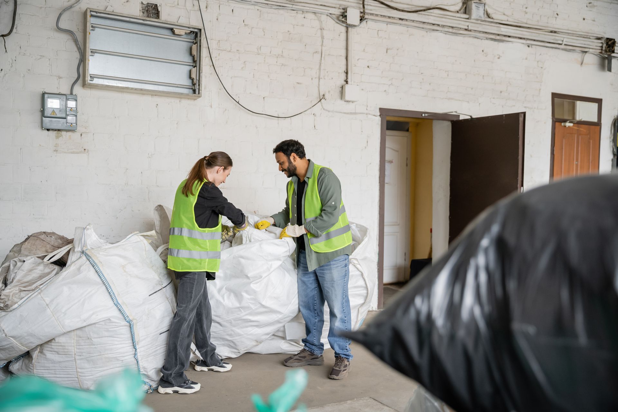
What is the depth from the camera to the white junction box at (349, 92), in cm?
479.7
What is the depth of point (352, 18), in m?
4.77
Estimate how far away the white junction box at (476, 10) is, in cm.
533.2
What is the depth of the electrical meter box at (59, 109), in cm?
377.5
